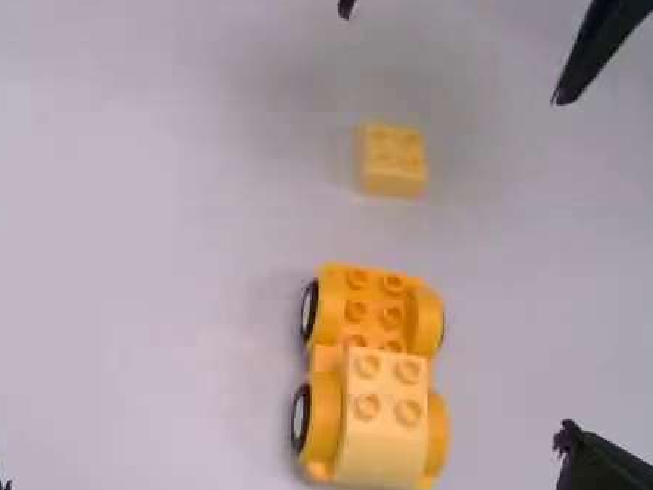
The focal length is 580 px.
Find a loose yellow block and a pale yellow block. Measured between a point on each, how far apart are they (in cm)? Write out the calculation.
Loose yellow block: at (394, 158), depth ≈ 30.9 cm
Pale yellow block: at (387, 415), depth ≈ 21.6 cm
Gap in the image plane ≈ 11.5 cm
Depth gap = 30.9 - 21.6 = 9.3 cm
Distance = √(gap in the image plane² + depth gap²) = √(11.5² + 9.3²) = 14.8 cm
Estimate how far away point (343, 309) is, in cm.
24.5
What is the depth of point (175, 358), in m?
0.254
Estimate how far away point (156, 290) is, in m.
0.268
